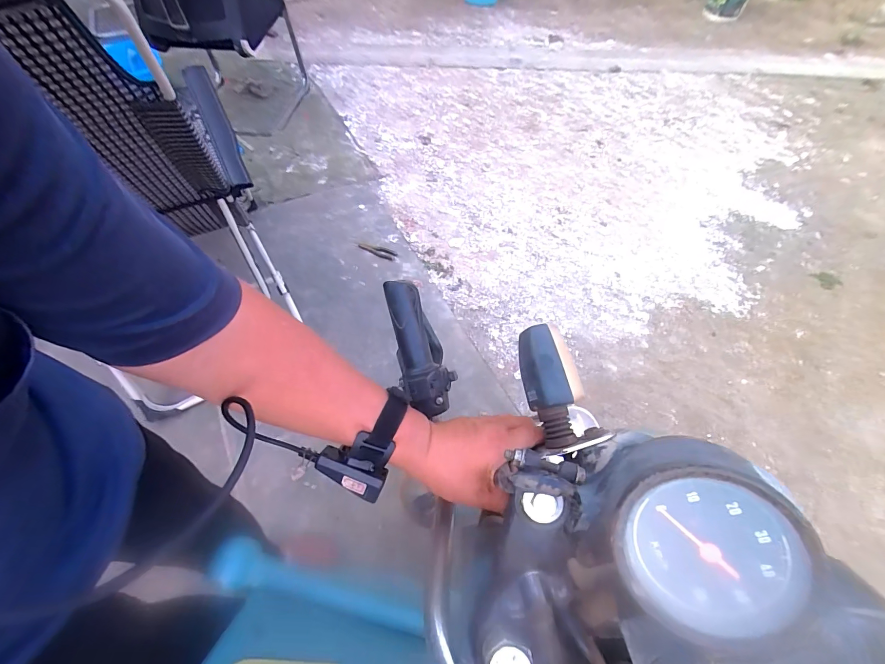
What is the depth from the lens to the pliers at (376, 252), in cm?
150.0
